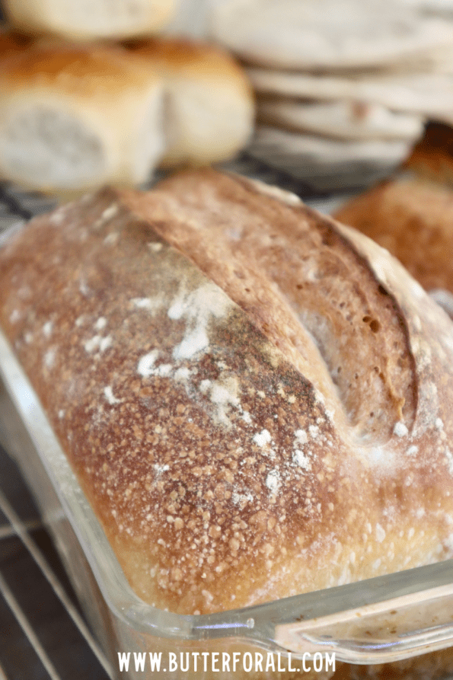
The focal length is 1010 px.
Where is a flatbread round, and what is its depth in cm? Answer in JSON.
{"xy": [341, 119], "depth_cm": 64.7}
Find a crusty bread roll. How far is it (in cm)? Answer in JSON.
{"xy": [201, 99], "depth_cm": 65.8}
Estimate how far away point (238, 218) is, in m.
0.46
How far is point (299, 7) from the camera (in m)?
0.67
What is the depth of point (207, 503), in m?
0.39
